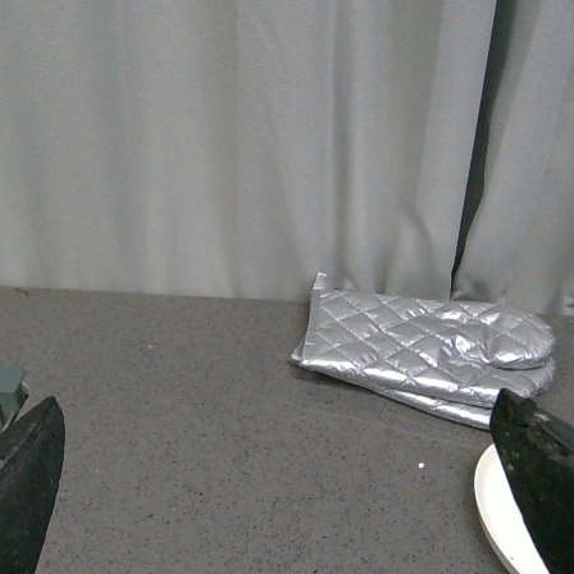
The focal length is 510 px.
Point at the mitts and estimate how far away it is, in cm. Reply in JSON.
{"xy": [429, 350], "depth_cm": 52.1}
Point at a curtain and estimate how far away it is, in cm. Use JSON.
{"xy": [136, 142], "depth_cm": 56.5}
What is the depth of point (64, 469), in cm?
42.8
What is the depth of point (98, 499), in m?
0.403
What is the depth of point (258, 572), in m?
0.355
